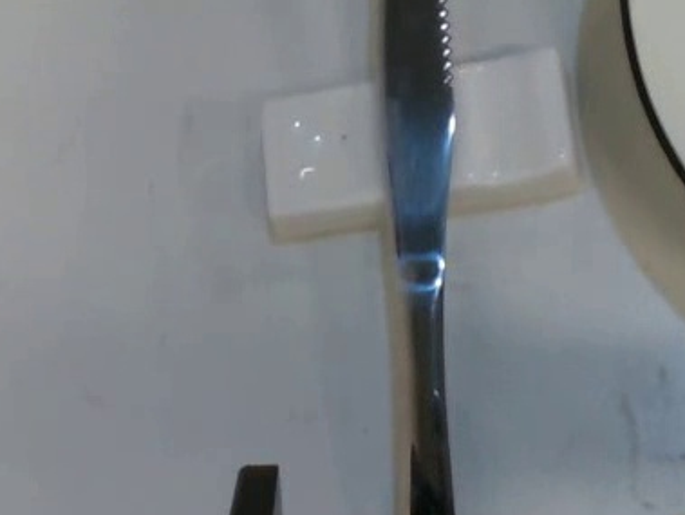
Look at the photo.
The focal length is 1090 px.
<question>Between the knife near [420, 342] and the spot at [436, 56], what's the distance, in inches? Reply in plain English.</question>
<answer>Measured in 3D, the distance from the knife near [420, 342] to the spot at [436, 56] is 2.7 inches.</answer>
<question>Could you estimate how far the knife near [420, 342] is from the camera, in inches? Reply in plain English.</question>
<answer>Looking through the camera, the knife near [420, 342] is about 10.2 inches away.</answer>
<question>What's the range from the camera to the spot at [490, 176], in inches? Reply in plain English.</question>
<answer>The z-distance from the camera to the spot at [490, 176] is 10.0 inches.</answer>
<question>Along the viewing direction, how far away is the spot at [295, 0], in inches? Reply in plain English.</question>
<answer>The spot at [295, 0] lies at roughly 11.6 inches from the camera.</answer>
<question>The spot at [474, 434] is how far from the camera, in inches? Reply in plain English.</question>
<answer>Seen from the camera, the spot at [474, 434] lies at a depth of 10.1 inches.</answer>
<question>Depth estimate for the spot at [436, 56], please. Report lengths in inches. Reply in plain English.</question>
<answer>The distance between the lens and the spot at [436, 56] is 10.3 inches.</answer>
